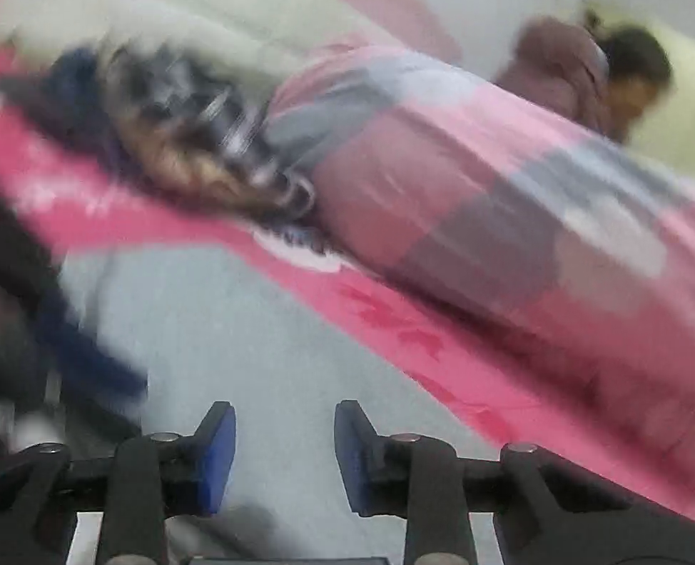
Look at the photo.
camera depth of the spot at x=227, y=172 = 53.6 cm.
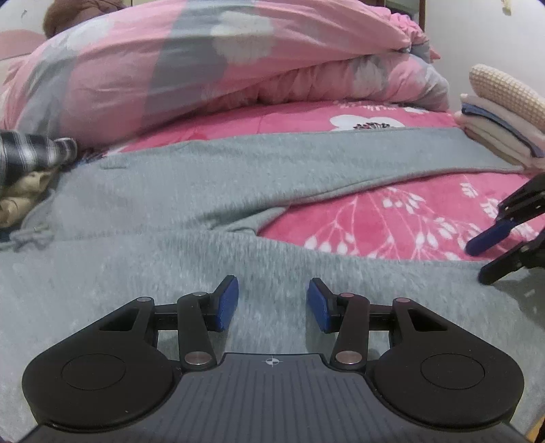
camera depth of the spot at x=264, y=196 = 23.3 cm.
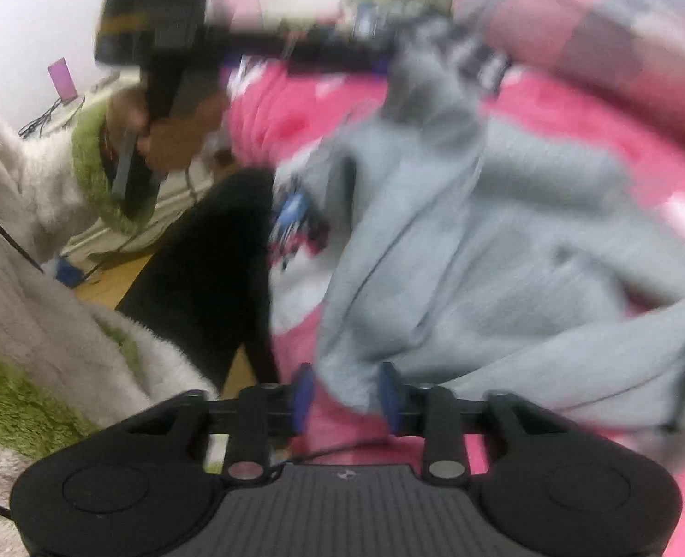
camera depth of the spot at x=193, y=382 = 33.7 cm.
